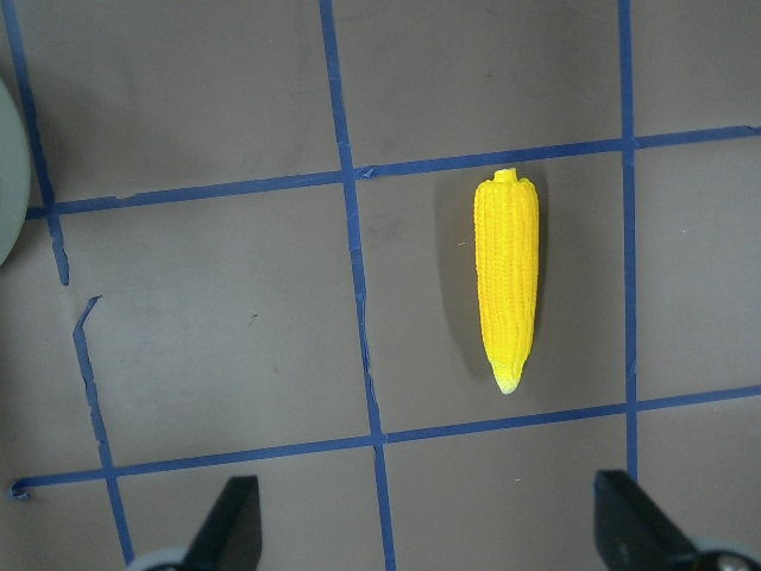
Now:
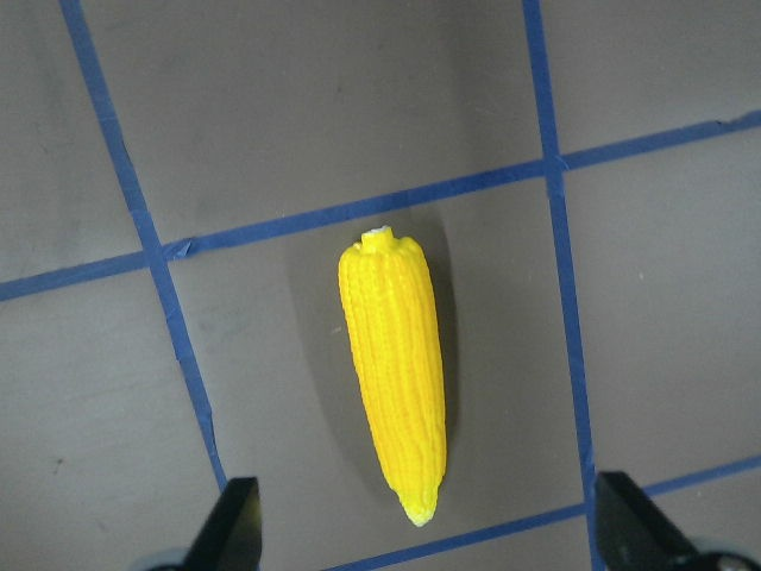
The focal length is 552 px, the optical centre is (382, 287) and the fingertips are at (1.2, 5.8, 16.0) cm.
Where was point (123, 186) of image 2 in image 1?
[336, 124]
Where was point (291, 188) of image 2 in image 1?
[446, 139]
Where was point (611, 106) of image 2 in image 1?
[674, 107]
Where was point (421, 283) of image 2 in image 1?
[534, 207]
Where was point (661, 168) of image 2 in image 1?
[706, 155]
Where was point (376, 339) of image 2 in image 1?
[499, 241]
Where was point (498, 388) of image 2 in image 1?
[571, 301]
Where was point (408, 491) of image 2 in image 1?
[503, 360]
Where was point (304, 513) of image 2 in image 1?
[419, 379]
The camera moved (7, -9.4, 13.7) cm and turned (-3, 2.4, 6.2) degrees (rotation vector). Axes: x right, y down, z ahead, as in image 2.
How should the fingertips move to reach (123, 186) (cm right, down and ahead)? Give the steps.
Match in image 1: (336, 124)
Lens distortion: small
Corrected for the turn = (336, 124) rotated by (3, -2.4, -6.2) degrees = (292, 99)
Parallax in x = 292 − 123 = 169 px
Pixels from centre = 292 − 382 = -90 px
Depth = (focal length × move right − pixels from centre × move ahead) / parallax = (552 × 7 − (-90) × 13.7) / 169 = (3864 − (-1233)) / 169 = 5097 / 169 = 30.2 cm
Right of the camera = (x − centre x) × depth / focal length = (123 − 382) × 30.2 / 552 = -14.2 cm
Down from the camera = (y − centre y) × depth / focal length = (186 − 287) × 30.2 / 552 = -5.5 cm
From the fingertips = (right, down, depth) − fingertips = (-14.2, -5.5, 30.2) − (1.2, 5.8, 16.0) = (-15.4, -11.3, 14.2) cm
Between the fingers? no
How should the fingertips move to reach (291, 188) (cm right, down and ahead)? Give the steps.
Match in image 1: (446, 139)
Lens distortion: small
Corrected for the turn = (446, 139) rotated by (3, -2.4, -6.2) degrees = (405, 103)
Parallax in x = 405 − 291 = 114 px
Pixels from centre = 405 − 382 = 23 px
Depth = (focal length × move right − pixels from centre × move ahead) / parallax = (552 × 7 − 23 × 13.7) / 114 = (3864 − 315.1) / 114 = 3548.9 / 114 = 31.1 cm
Right of the camera = (x − centre x) × depth / focal length = (291 − 382) × 31.1 / 552 = -5.1 cm
Down from the camera = (y − centre y) × depth / focal length = (188 − 287) × 31.1 / 552 = -5.6 cm
From the fingertips = (right, down, depth) − fingertips = (-5.1, -5.6, 31.1) − (1.2, 5.8, 16.0) = (-6.3, -11.4, 15.1) cm
Between the fingers? no
